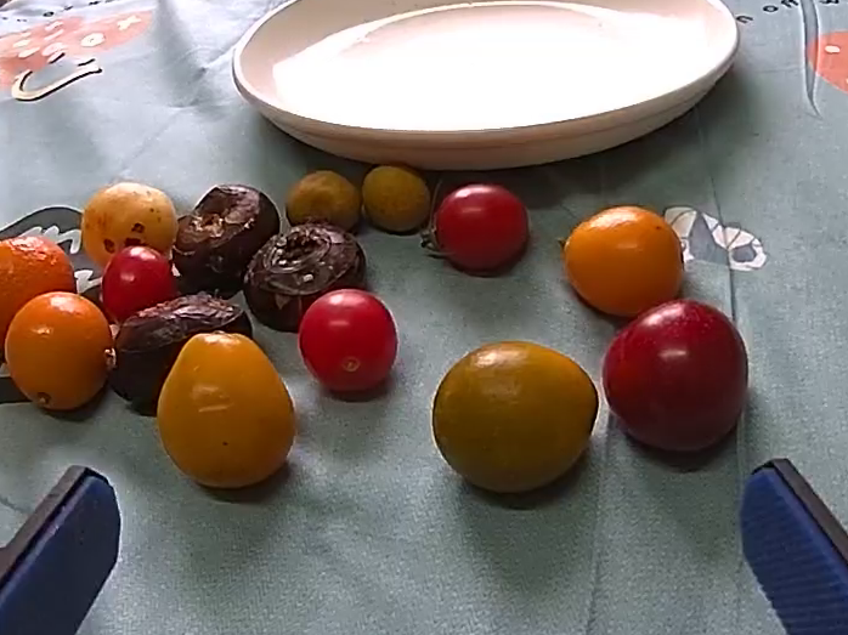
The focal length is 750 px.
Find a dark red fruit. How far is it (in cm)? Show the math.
Pixel: (676, 366)
Edges: (675, 300), (675, 451)
Apparent span = 451 − 300 = 151 px
Actual span ≈ 3.9 cm
Distance = focal length × actual span ÷ apparent span = 750 × 3.9 ÷ 151 = 19.4 cm
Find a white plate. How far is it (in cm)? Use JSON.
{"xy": [501, 58], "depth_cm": 39.0}
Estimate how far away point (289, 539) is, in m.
0.182
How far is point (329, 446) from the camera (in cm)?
20.5
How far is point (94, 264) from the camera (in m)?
0.295
